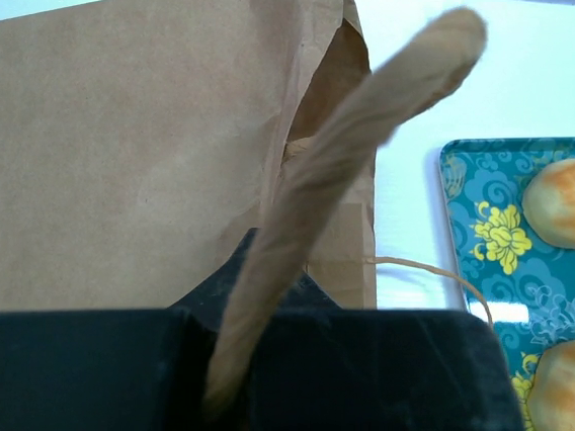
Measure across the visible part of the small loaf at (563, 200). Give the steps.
Real size ≈ 7.3 cm
Opposite edges: (563, 160), (563, 247)
Size in pixels = 247 - 160 = 87 px
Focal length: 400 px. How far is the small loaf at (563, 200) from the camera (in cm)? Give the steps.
Distance from the camera = focal length * real size / size in pixels = 400 * 7.3 / 87 = 33.6 cm
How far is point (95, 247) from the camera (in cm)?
24.1
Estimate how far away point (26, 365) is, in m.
0.03
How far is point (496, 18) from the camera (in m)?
0.42
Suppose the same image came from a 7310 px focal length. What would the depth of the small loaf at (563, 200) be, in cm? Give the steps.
Distance from the camera = focal length * real size / size in pixels = 7310 * 7.3 / 87 = 613.4 cm
